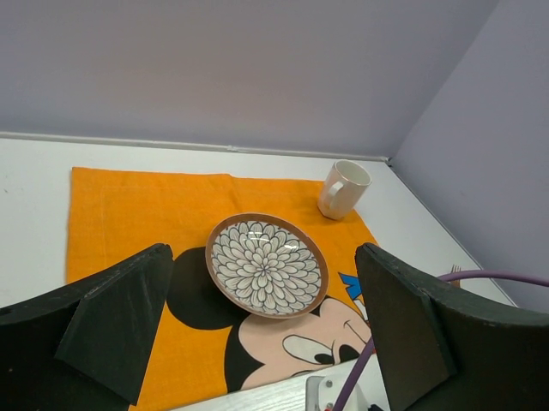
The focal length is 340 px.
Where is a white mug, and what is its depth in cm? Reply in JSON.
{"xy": [347, 181], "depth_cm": 64.5}
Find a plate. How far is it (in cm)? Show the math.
Pixel: (269, 269)
Opposite edges: (213, 230), (320, 302)
Apparent size = √((320 - 213)² + (302 - 230)²) = 129 px
Actual size ≈ 20.2 cm
Depth = focal length · actual size / apparent size = 340 · 20.2 / 129 = 53.2 cm
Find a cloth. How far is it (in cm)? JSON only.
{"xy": [212, 351], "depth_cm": 42.9}
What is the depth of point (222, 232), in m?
0.553
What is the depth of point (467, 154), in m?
0.870
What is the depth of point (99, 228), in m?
0.504
